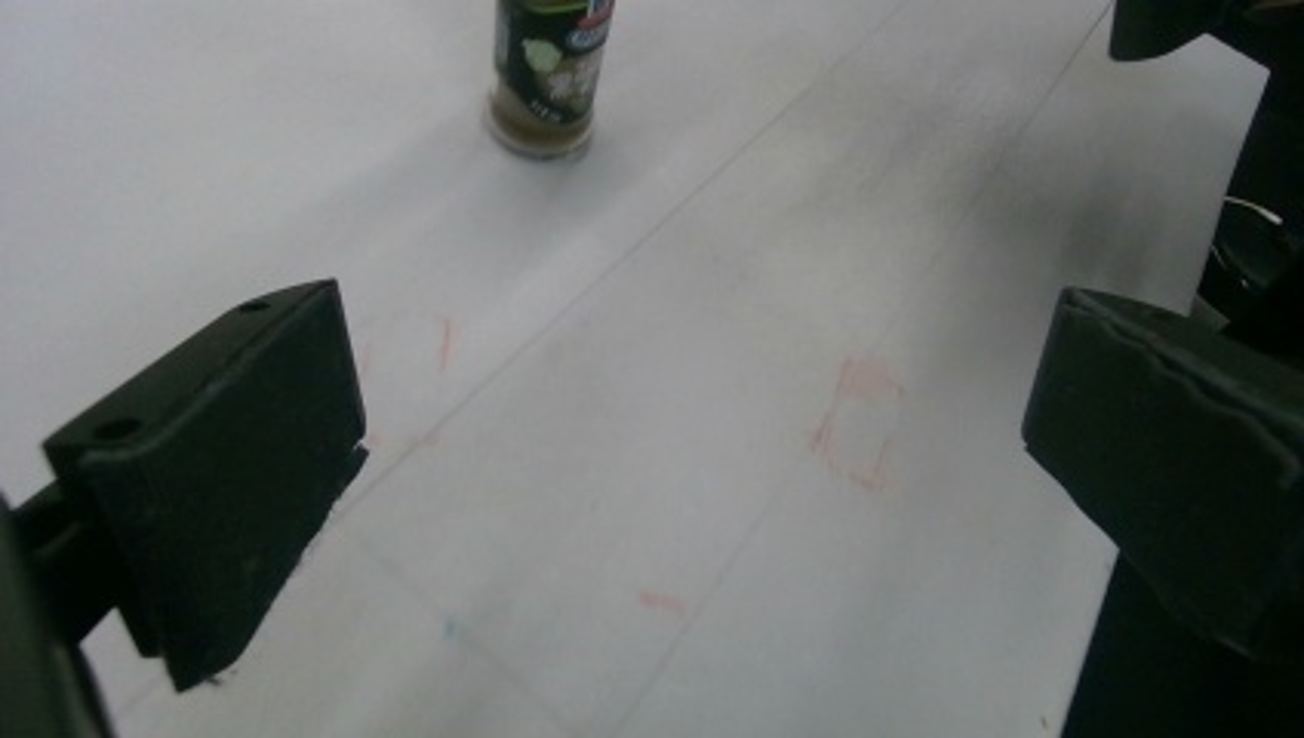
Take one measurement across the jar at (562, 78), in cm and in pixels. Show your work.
Actual size ≈ 3.4 cm
Edge pixels: (498, 75), (599, 81)
Size in pixels = √((599 - 498)² + (81 - 75)²) = 101 px
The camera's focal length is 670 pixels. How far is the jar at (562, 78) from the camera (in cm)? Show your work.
Depth = focal length × actual size / size in pixels = 670 × 3.4 / 101 = 22.6 cm
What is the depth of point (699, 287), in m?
0.242
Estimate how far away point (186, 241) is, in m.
0.202
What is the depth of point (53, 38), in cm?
22.3
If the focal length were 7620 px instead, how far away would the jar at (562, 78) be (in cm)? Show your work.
Depth = focal length × actual size / size in pixels = 7620 × 3.4 / 101 = 256.5 cm
